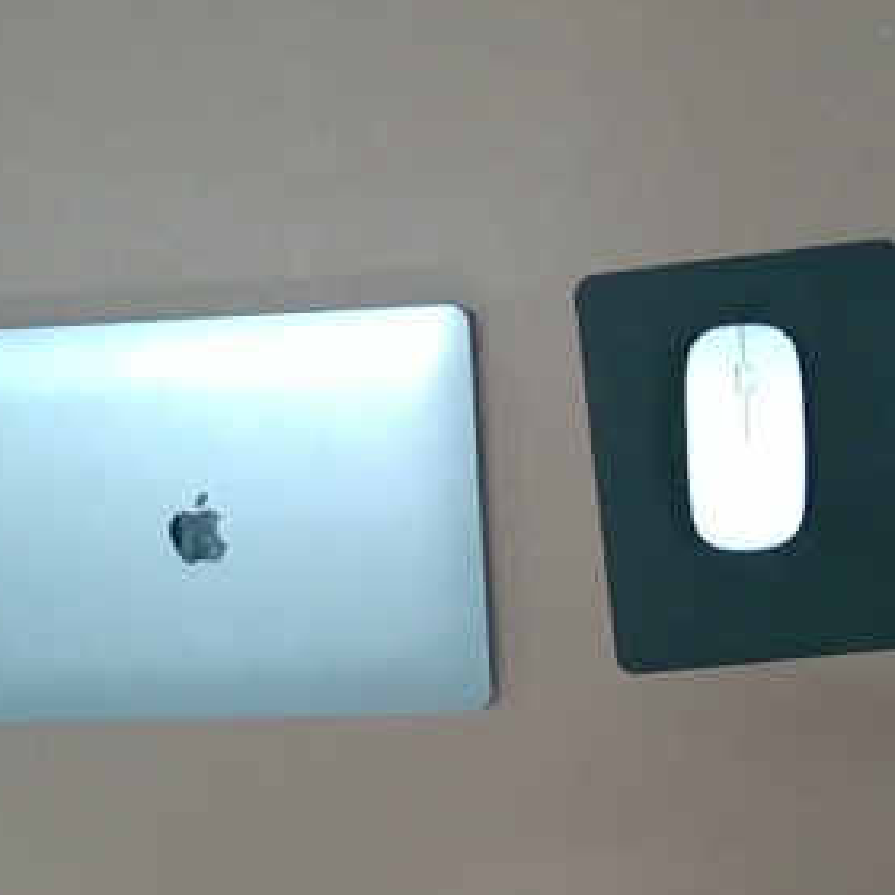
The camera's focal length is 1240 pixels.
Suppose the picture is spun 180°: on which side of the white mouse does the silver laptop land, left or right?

Right.

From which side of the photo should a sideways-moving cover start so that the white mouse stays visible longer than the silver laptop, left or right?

Left.

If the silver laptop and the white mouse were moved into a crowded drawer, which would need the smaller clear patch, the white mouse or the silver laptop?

The white mouse.

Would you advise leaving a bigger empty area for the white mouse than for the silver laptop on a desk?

No.

